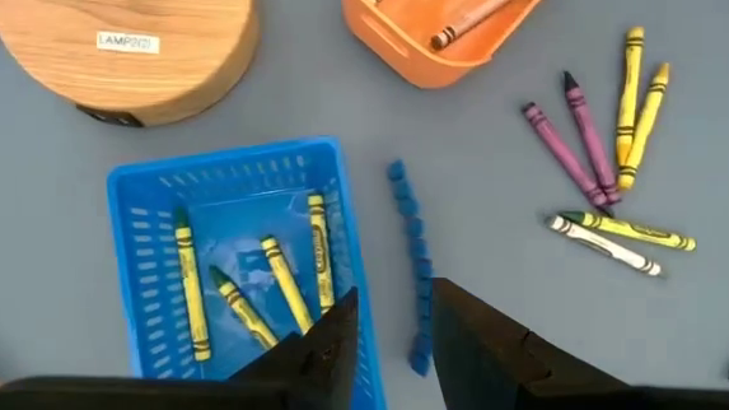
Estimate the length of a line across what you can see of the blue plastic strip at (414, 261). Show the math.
Physical span ~ 12.8 cm
Edge pixels: (403, 160), (427, 372)
Apparent span = sqrt((427 - 403)**2 + (372 - 160)**2) = 213 px
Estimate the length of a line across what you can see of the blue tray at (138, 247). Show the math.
Physical span ~ 11.3 cm
Edge pixels: (129, 326), (368, 289)
Apparent span = sqrt((368 - 129)**2 + (326 - 289)**2) = 242 px
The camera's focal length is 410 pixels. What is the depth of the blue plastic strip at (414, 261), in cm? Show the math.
Distance from the camera = focal length * physical span / apparent span = 410 * 12.8 / 213 = 24.6 cm
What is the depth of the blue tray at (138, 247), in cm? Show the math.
Distance from the camera = focal length * physical span / apparent span = 410 * 11.3 / 242 = 19.1 cm
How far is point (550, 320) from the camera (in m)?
0.263
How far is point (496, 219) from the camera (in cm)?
26.4
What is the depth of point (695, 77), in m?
0.278
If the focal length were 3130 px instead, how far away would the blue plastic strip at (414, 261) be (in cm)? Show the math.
Distance from the camera = focal length * physical span / apparent span = 3130 * 12.8 / 213 = 188.1 cm
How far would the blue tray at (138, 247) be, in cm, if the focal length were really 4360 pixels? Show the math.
Distance from the camera = focal length * physical span / apparent span = 4360 * 11.3 / 242 = 203.6 cm
